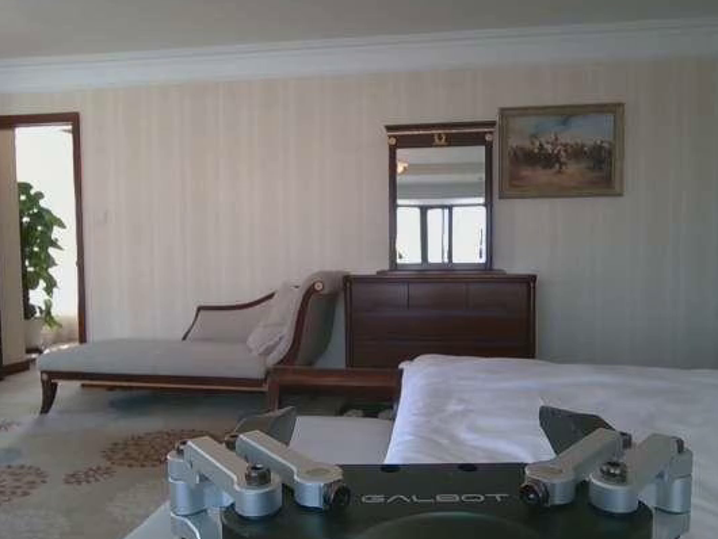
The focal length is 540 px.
- Say how far the point at [491, 271] is from the point at [291, 333]. In m, please. Answer in JSON.
- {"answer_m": 1.37}
- Is the point at [630, 183] more remote from the camera than the point at [6, 103]? Answer in JSON.
- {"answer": false}
- Estimate the distance from the camera to the point at [491, 271]. In m, please. Answer in JSON.
- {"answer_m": 3.50}
- need distance the point at [296, 278] to the point at [133, 312]
In m, please. Answer in JSON.
- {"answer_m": 1.31}
